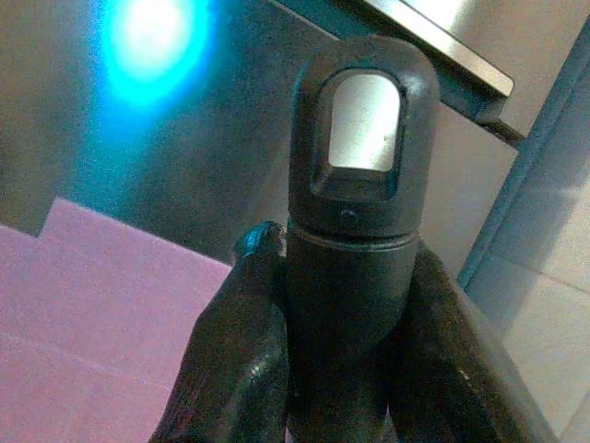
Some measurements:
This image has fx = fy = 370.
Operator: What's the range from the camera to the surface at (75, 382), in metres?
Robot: 0.281 m
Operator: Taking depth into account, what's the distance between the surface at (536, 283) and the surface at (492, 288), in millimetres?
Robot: 53 mm
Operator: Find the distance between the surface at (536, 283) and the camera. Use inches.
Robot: 15.9 in
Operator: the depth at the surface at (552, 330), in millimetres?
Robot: 369 mm
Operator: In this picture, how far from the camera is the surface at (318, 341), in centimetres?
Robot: 6.5 cm
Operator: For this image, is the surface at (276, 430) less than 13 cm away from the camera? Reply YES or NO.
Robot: YES
